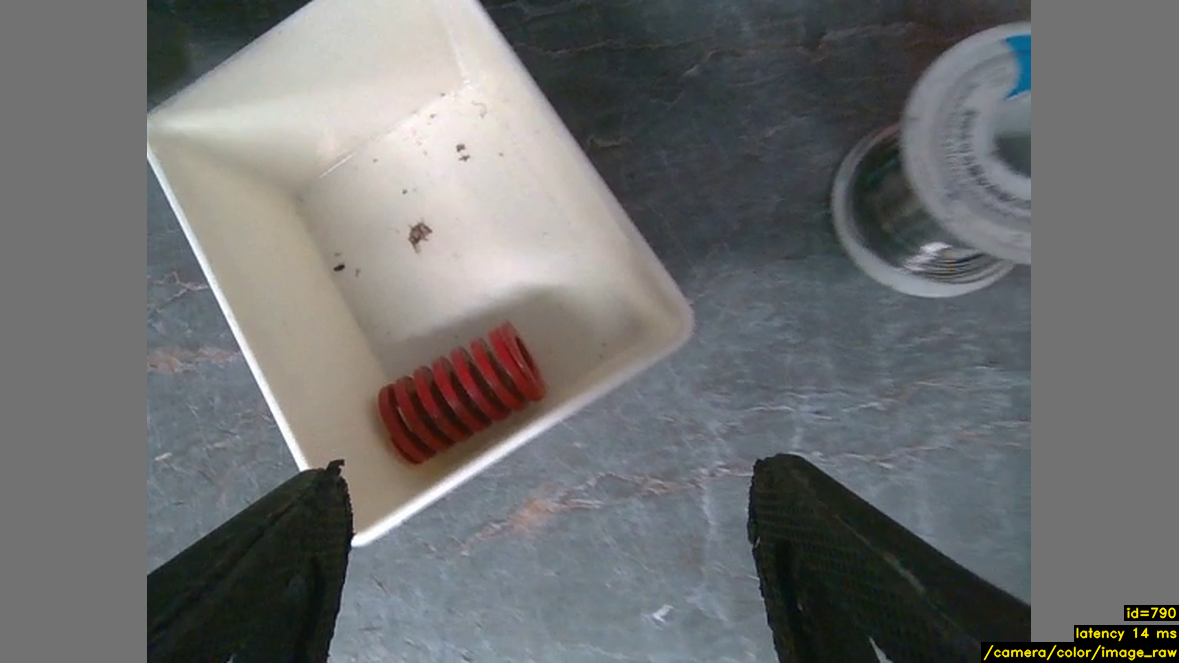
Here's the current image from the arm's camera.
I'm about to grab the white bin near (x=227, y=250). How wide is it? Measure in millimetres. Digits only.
107

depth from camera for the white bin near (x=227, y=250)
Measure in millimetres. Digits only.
183

